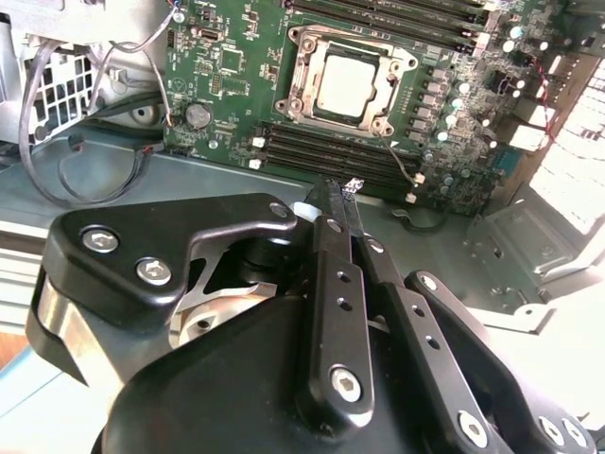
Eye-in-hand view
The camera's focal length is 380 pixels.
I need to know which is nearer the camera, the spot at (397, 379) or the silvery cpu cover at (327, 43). The spot at (397, 379)
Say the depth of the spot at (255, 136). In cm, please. Around 31.2cm
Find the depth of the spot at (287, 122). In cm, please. Around 31.9cm
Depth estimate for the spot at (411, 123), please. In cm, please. Around 31.4cm
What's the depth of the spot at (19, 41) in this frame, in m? Around 0.220m
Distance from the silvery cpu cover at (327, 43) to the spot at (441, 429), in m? Around 0.278m
